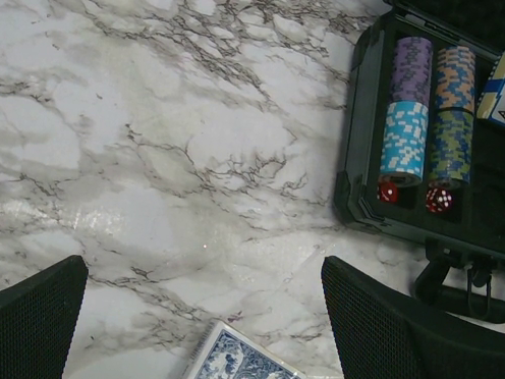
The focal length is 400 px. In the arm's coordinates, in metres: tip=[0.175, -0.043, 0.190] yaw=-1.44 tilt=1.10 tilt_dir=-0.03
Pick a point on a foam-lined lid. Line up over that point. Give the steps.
Foam-lined lid: pixel (490, 5)
Spot straight below the gripper: (145, 281)
Offset right in the picture ≈ 0.330 m
Offset up in the picture ≈ 0.278 m
Picture right, in the arm's axes = (cos(yaw), sin(yaw)) = (cos(-1.44), sin(-1.44)) = (0.130, -0.991)
Picture up, in the arm's axes = (-sin(yaw), cos(yaw)) = (0.991, 0.130)
Move = offset right * picture right + offset up * picture up = 0.330 * (0.130, -0.991) + 0.278 * (0.991, 0.130) = (0.318, -0.291) m
Target = tip + move = (0.175, -0.043) + (0.318, -0.291) = (0.493, -0.334) m
Length of the move = sqrt(0.318^2 + (-0.291)^2) = 0.431 m
Already lined up (within 0.02 m)? 0.431 >= 0.02, so no
